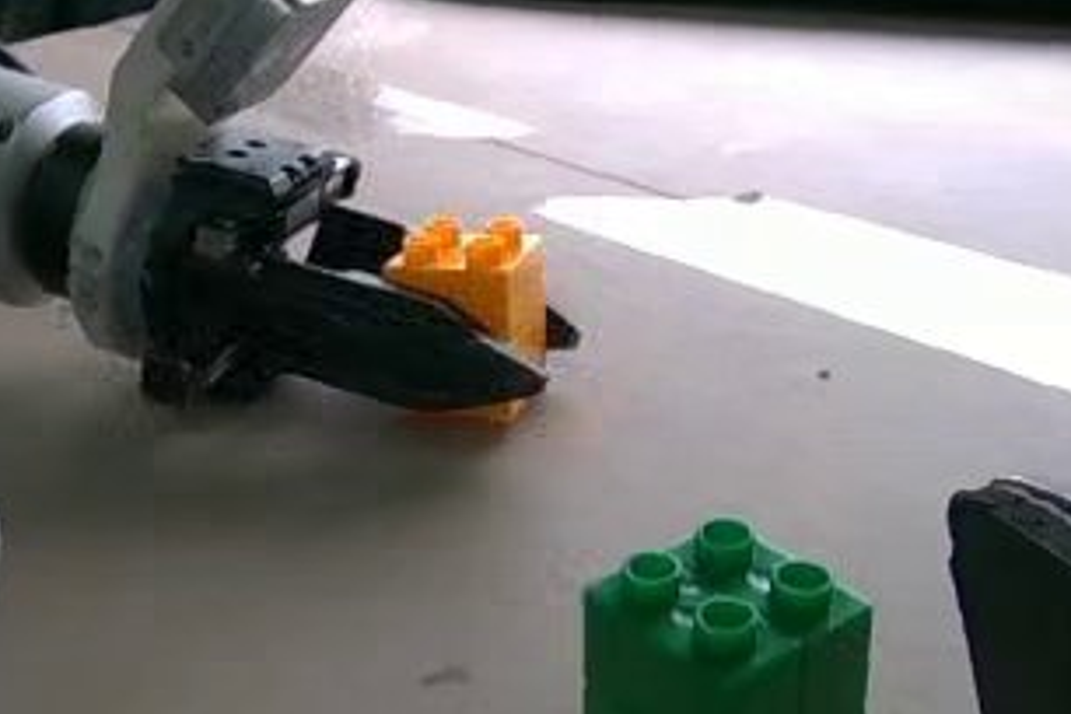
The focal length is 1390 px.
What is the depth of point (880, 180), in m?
0.451
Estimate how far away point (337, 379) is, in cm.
33.1
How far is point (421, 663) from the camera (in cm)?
26.2
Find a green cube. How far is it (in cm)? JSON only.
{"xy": [729, 691], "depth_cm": 19.3}
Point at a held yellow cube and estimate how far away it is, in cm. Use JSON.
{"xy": [474, 288], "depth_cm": 33.1}
